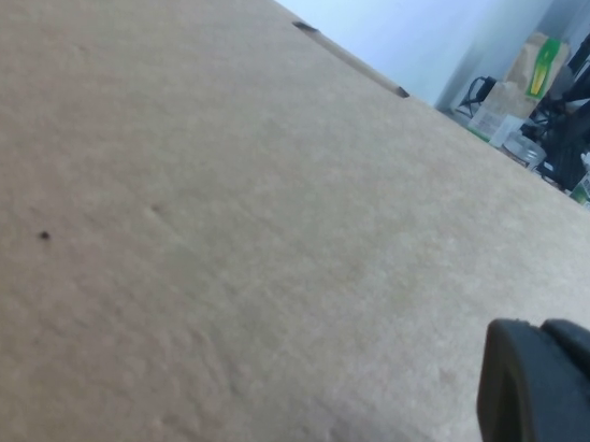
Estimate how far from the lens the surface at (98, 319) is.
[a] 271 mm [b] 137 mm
[b] 137 mm
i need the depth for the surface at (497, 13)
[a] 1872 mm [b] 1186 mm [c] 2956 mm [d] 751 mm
[b] 1186 mm
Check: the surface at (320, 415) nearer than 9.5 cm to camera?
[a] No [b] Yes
[a] No
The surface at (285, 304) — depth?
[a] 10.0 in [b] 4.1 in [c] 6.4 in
[c] 6.4 in
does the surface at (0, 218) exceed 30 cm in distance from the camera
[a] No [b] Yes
[a] No
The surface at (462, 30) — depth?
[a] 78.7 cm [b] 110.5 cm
[b] 110.5 cm
